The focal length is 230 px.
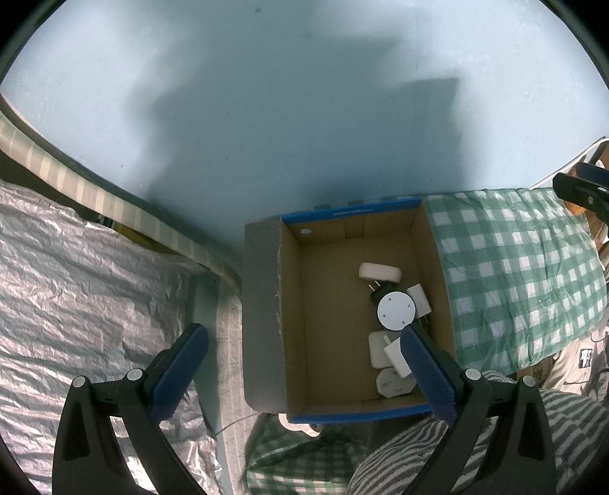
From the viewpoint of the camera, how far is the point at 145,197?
1.260 feet

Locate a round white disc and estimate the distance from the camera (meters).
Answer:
[395, 310], 0.313 meters

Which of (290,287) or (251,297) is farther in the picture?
(251,297)

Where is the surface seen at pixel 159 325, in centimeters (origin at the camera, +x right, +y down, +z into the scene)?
(-30.7, 14.2, 42.5)

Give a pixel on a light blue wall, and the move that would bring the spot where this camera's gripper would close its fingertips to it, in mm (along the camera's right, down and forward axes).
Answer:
[266,114], offset (-46, -223, 131)

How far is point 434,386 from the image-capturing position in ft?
0.225

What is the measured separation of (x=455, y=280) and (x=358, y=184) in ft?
0.832

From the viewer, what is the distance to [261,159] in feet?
1.118

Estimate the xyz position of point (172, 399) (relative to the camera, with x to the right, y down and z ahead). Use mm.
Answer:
(-48, 52, 67)

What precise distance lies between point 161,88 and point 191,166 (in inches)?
6.05

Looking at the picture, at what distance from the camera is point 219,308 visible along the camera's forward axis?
2.458 ft

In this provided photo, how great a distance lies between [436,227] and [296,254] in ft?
0.917

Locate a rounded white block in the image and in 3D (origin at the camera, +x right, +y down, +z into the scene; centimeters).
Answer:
(378, 272), at (12.5, 2.1, 36.8)

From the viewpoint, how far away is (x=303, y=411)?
0.295 meters

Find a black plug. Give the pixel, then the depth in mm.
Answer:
[374,295], 355 mm

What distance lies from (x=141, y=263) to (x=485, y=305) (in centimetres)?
67.9

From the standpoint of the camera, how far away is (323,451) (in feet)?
2.306

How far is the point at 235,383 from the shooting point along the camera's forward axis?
769 mm

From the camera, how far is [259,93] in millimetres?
228

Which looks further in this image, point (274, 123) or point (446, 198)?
point (446, 198)

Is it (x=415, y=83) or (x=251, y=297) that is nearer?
(x=415, y=83)
